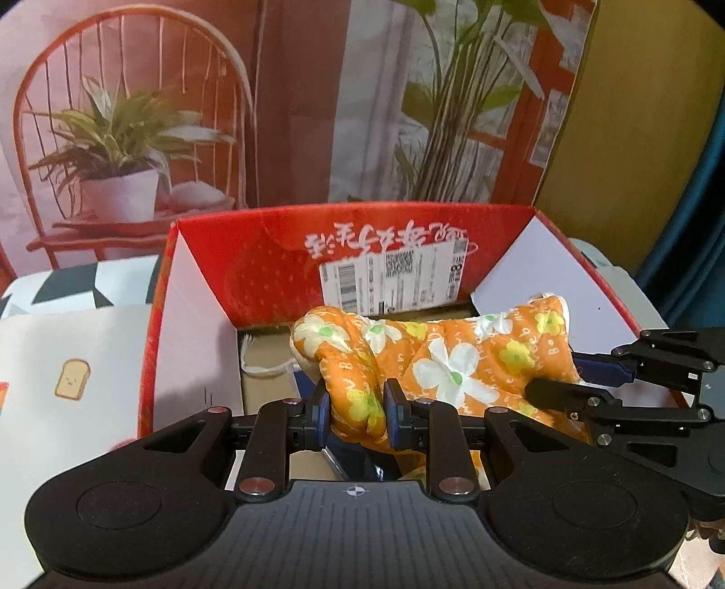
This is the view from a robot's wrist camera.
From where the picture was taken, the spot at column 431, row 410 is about 10 cm away.
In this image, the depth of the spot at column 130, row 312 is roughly 27 cm.
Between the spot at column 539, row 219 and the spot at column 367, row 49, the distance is 29 cm.
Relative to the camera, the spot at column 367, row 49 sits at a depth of 33 cm.
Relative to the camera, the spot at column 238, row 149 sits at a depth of 39 cm.
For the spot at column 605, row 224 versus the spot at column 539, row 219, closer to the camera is the spot at column 539, row 219.
